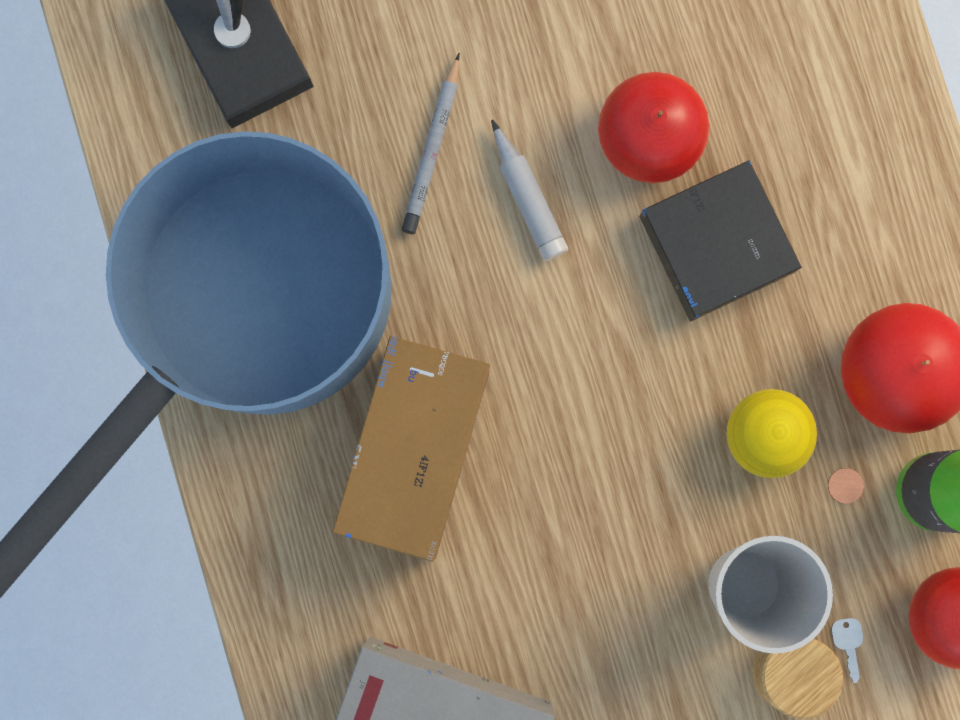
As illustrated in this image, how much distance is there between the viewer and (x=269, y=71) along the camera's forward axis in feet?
3.534

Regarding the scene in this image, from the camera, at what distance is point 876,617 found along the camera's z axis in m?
1.076

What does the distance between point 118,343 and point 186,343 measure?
2.955ft

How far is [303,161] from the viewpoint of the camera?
104.7 centimetres

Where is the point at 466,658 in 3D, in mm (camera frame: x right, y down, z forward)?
(-9, 193, 1074)

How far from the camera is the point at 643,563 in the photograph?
42.47 inches

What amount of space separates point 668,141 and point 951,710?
0.410 meters

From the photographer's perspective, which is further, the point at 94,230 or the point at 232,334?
the point at 94,230

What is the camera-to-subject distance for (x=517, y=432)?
108.6 cm

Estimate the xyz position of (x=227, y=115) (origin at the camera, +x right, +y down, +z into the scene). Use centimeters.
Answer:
(-16.4, -15.9, 107.5)

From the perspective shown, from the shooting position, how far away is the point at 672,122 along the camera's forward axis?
103.7 centimetres

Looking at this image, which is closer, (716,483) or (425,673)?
(425,673)

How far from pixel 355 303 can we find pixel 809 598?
34.6 cm

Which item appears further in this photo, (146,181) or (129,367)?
(129,367)

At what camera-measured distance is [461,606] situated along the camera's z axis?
107.7 cm

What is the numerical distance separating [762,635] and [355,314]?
0.331 m

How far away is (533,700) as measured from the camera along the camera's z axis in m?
1.044
